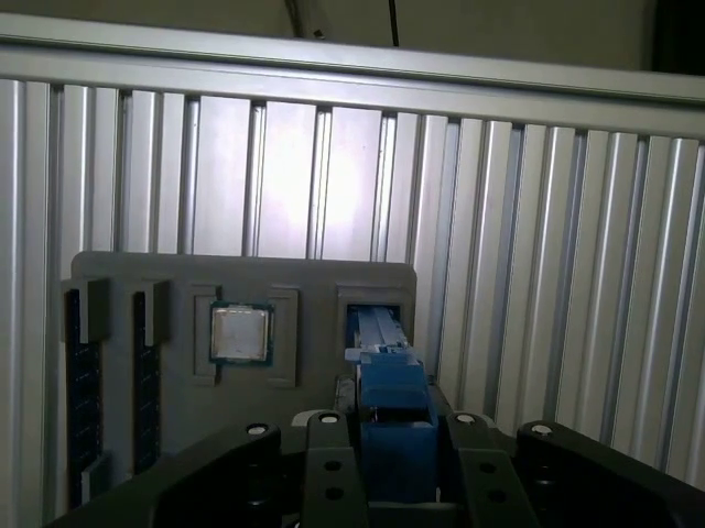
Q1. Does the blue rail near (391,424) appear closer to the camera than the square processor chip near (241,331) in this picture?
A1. Yes

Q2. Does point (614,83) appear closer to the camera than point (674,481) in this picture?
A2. No

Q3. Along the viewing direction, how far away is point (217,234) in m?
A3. 0.264 m

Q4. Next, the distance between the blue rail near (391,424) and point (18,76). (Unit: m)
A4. 0.292 m

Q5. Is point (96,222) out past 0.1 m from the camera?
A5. Yes

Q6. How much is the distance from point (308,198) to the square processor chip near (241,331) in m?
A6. 0.089 m

